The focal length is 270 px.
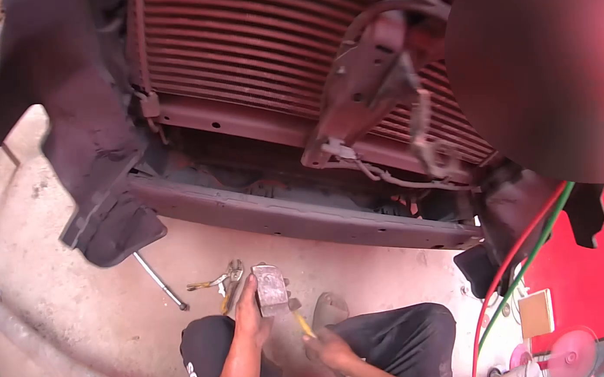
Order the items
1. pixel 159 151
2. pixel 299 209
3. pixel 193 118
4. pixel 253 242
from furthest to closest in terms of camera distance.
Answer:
pixel 253 242 > pixel 159 151 > pixel 299 209 > pixel 193 118

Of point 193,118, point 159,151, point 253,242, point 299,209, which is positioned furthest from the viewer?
point 253,242

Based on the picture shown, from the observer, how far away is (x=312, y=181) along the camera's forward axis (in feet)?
2.35

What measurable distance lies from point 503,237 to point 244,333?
1.844 ft

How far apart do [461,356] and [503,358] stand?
36.1 centimetres

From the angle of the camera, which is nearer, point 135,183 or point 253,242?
point 135,183

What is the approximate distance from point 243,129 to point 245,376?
1.386 ft

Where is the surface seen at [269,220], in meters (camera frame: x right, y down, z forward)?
(-0.058, 0.056, 0.466)

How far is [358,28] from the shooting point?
0.683 ft

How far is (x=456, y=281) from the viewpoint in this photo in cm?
109.4

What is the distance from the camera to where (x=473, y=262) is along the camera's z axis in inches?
21.87

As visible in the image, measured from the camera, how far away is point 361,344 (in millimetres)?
588

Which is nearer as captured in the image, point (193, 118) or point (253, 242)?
point (193, 118)

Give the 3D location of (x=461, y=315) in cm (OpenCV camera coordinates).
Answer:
(73.9, 61.4, 98.8)

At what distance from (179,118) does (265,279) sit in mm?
330

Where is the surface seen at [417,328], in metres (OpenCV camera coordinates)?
(0.257, 0.326, 0.508)

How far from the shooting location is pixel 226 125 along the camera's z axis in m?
0.40

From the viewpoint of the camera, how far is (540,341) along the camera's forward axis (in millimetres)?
883

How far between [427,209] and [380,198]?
0.480 feet

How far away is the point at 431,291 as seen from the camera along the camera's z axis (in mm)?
1049

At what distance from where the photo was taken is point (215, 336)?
0.43 m

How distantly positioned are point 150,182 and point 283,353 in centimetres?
70.9

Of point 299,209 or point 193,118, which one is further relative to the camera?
point 299,209
